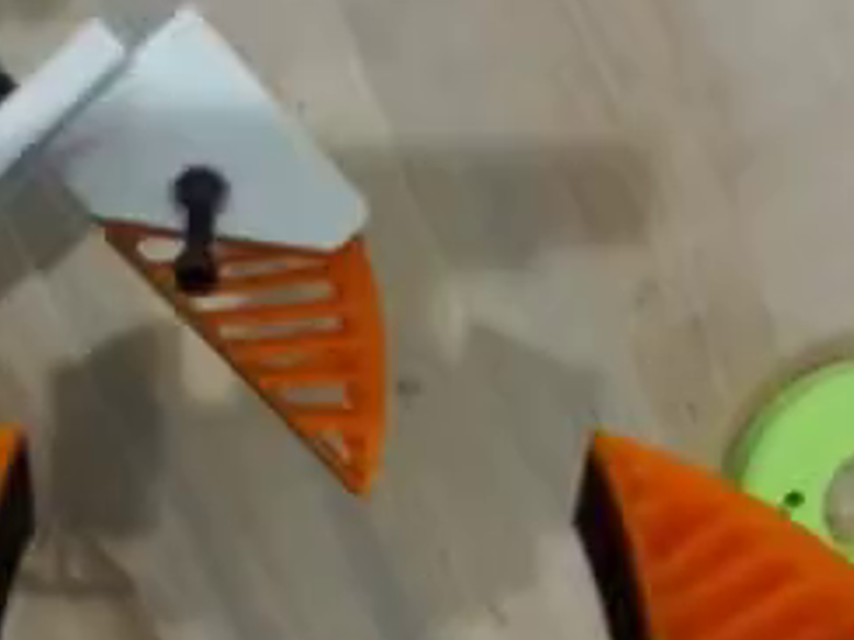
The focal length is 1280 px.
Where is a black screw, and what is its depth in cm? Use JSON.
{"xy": [194, 201], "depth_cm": 23.8}
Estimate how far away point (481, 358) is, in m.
0.42
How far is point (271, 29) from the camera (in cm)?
40.0
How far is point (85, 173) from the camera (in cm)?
23.7
